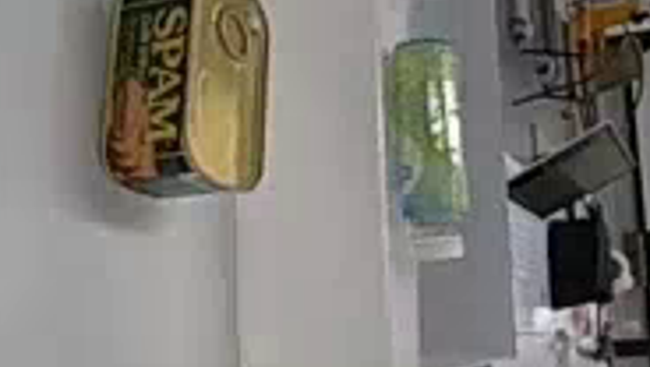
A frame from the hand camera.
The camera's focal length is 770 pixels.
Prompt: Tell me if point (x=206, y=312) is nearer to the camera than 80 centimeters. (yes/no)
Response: yes

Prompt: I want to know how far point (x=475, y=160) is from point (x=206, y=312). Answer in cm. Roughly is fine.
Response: about 31 centimeters

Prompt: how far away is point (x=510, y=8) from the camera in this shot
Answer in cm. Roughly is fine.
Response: about 433 centimeters

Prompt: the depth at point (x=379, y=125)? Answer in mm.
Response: about 402 millimeters

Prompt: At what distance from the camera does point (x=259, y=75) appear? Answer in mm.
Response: about 387 millimeters

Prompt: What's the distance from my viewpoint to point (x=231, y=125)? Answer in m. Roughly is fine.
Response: about 0.36 meters

